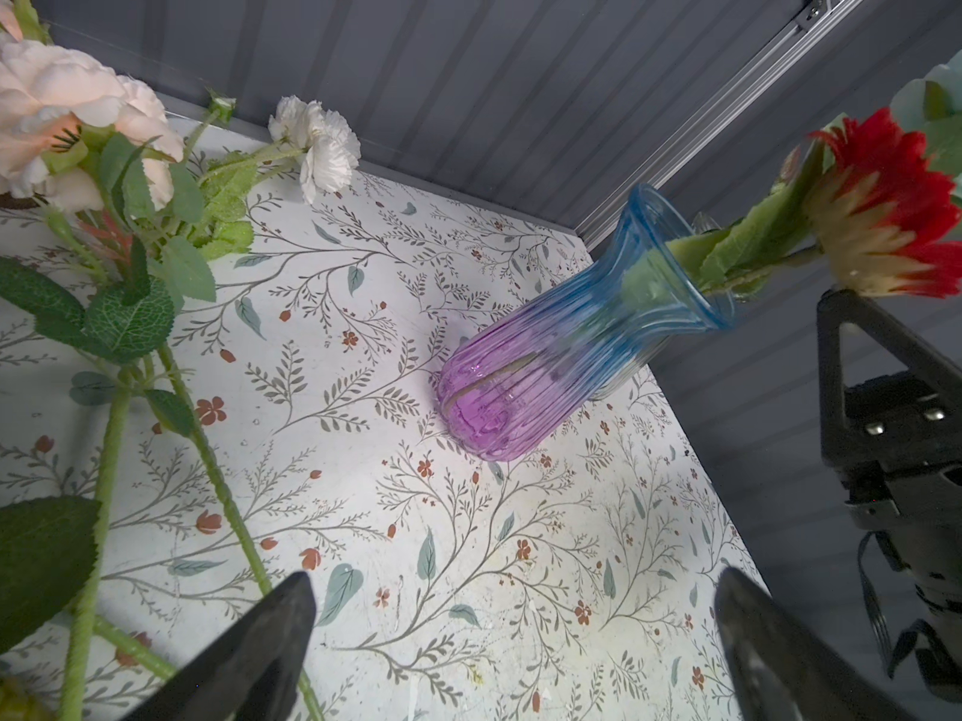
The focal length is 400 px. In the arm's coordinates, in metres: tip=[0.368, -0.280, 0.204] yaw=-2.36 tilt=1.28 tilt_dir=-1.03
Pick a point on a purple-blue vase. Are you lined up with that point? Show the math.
Purple-blue vase: at (534, 366)
Going straight down, the gripper lands at: (276, 677)
Error right in the image ≈ 0.084 m
Error up in the image ≈ 0.161 m
Image right, in the arm's axes = (cos(yaw), sin(yaw)) = (cos(-2.36), sin(-2.36)) = (-0.710, -0.704)
Image up, in the arm's axes = (-sin(yaw), cos(yaw)) = (0.704, -0.710)
Move = error right × image right + error up × image up = 0.084 × (-0.710, -0.704) + 0.161 × (0.704, -0.710) = (0.054, -0.173) m
Goal = tip + move = (0.368, -0.280) + (0.054, -0.173) = (0.422, -0.453) m
Distance to move = √(0.054² + (-0.173)²) = 0.181 m
Lined up (within 0.02 m)? 0.181 ≥ 0.02, so no
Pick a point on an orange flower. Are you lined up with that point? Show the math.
Orange flower: at (213, 416)
Going straight down, the gripper lands at: (276, 677)
Error right in the image ≈ -0.076 m
Error up in the image ≈ 0.112 m
Image right, in the arm's axes = (cos(yaw), sin(yaw)) = (cos(-2.36), sin(-2.36)) = (-0.710, -0.704)
Image up, in the arm's axes = (-sin(yaw), cos(yaw)) = (0.704, -0.710)
Move = error right × image right + error up × image up = -0.076 × (-0.710, -0.704) + 0.112 × (0.704, -0.710) = (0.133, -0.026) m
Goal = tip + move = (0.368, -0.280) + (0.133, -0.026) = (0.501, -0.306) m
Distance to move = √(0.133² + (-0.026)²) = 0.136 m
Lined up (within 0.02 m)? 0.136 ≥ 0.02, so no
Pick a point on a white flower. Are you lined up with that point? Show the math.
White flower: at (37, 91)
Going straight down, the gripper lands at: (276, 677)
Error right in the image ≈ -0.192 m
Error up in the image ≈ 0.183 m
Image right, in the arm's axes = (cos(yaw), sin(yaw)) = (cos(-2.36), sin(-2.36)) = (-0.710, -0.704)
Image up, in the arm's axes = (-sin(yaw), cos(yaw)) = (0.704, -0.710)
Move = error right × image right + error up × image up = -0.192 × (-0.710, -0.704) + 0.183 × (0.704, -0.710) = (0.265, 0.005) m
Goal = tip + move = (0.368, -0.280) + (0.265, 0.005) = (0.633, -0.275) m
Distance to move = √(0.265² + 0.005²) = 0.265 m
Lined up (within 0.02 m)? 0.265 ≥ 0.02, so no
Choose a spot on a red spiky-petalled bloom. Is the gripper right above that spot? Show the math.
Red spiky-petalled bloom: at (882, 214)
Going straight down, the gripper lands at: (276, 677)
Error right in the image ≈ 0.122 m
Error up in the image ≈ 0.137 m
Image right, in the arm's axes = (cos(yaw), sin(yaw)) = (cos(-2.36), sin(-2.36)) = (-0.710, -0.704)
Image up, in the arm's axes = (-sin(yaw), cos(yaw)) = (0.704, -0.710)
Move = error right × image right + error up × image up = 0.122 × (-0.710, -0.704) + 0.137 × (0.704, -0.710) = (0.010, -0.183) m
Goal = tip + move = (0.368, -0.280) + (0.010, -0.183) = (0.378, -0.463) m
Distance to move = √(0.010² + (-0.183)²) = 0.183 m
Lined up (within 0.02 m)? 0.183 ≥ 0.02, so no
